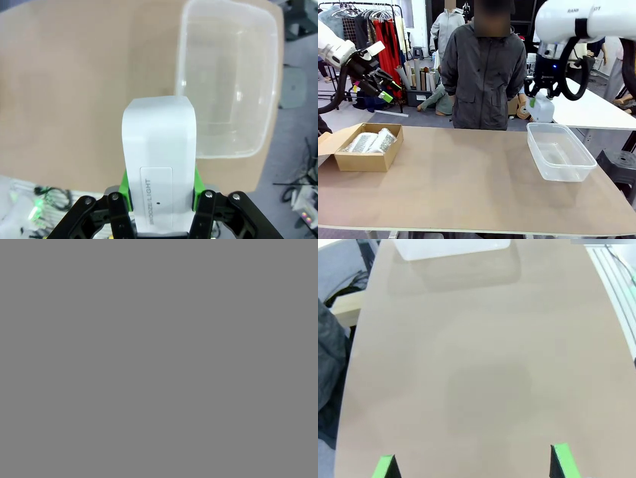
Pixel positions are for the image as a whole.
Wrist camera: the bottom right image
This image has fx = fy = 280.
Q: What's the depth of point (x=390, y=298) in this frame? Answer in a sentence.
A: It's about 65.2 cm away.
Q: What's the depth of point (x=522, y=417) in this frame? Answer in a sentence.
A: It's about 46.9 cm away.
Q: What's the depth of point (x=461, y=311) in this frame? Answer in a sentence.
A: It's about 60.4 cm away.
Q: What's the depth of point (x=610, y=471) in this frame? Answer in a sentence.
A: It's about 40.1 cm away.
